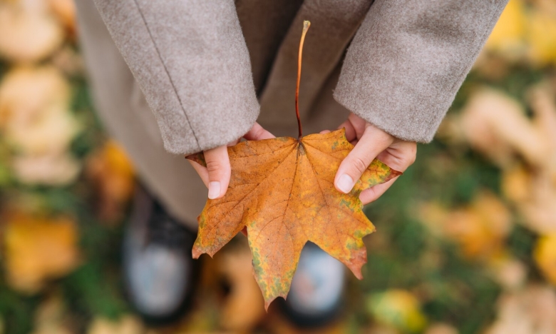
Does a 50 millimetres opening suffice to grasp the black leather shoe near (158,262) across its width? Return a boolean. False
What would a ruler say the leaf stem is, lengthwise? 94 millimetres.
Would the maple leaf near (289,205) go between two walls 400 millimetres apart? Return a boolean. True
Out of the maple leaf near (289,205) and the black leather shoe near (158,262), which one is the farther away? That's the black leather shoe.
